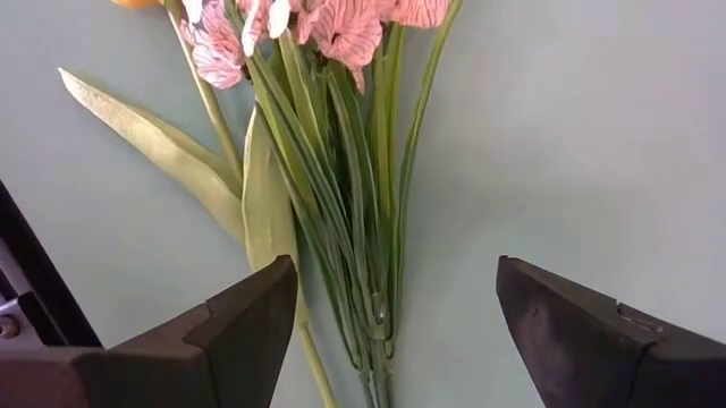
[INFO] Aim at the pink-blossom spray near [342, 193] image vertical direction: Up
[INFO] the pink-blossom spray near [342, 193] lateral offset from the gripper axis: 0.02 meters left
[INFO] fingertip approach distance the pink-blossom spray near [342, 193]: 0.02 meters
